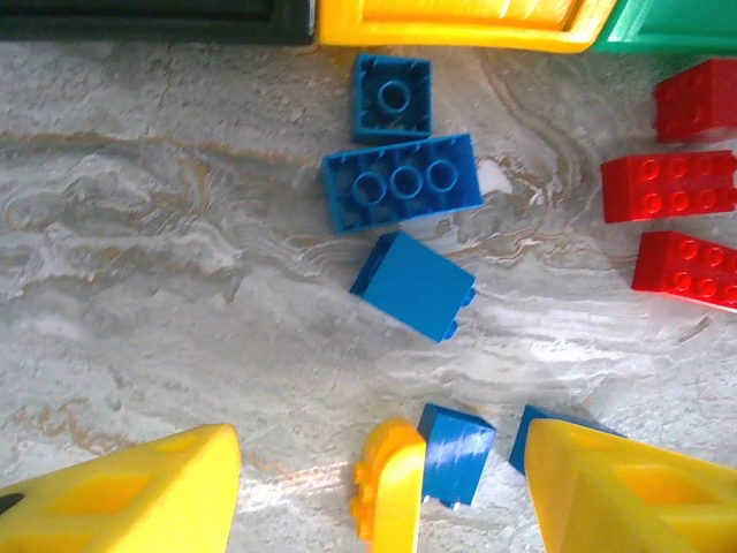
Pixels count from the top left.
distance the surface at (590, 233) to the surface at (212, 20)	19.8 centimetres.
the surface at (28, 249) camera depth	17.9 centimetres.
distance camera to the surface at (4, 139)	17.6 centimetres.
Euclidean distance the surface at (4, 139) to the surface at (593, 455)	22.5 centimetres.
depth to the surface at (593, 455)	7.2 centimetres.
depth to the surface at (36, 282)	18.0 centimetres.
